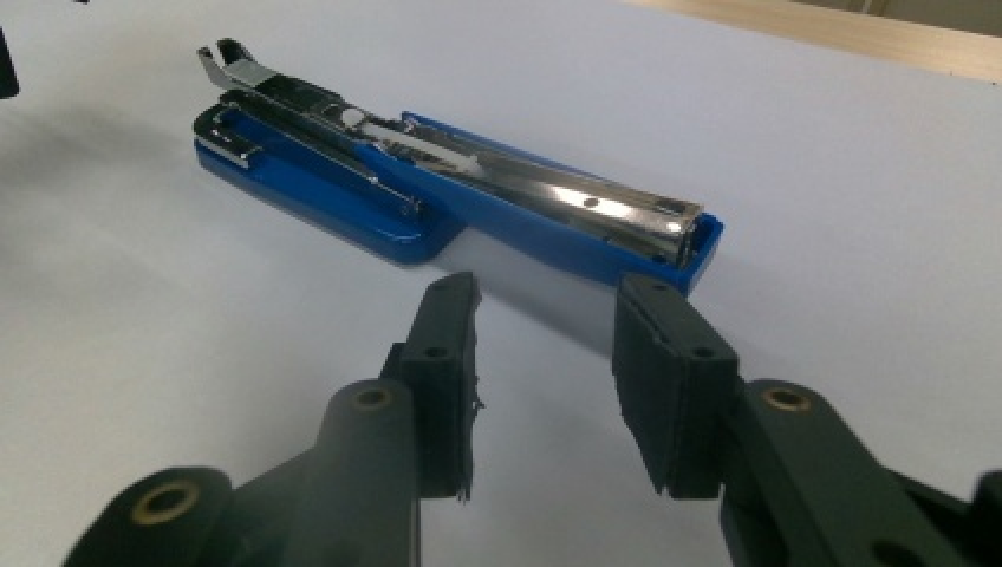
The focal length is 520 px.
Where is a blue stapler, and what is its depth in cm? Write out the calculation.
Position in the image: (395, 183)
Edges: (417, 262), (463, 132)
Apparent span = sqrt((463 - 417)**2 + (262 - 132)**2) = 138 px
True span ~ 4.5 cm
Depth = focal length * true span / apparent span = 520 * 4.5 / 138 = 17.0 cm
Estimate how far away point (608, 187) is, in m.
0.135
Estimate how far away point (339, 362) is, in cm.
15.3
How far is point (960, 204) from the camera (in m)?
0.175
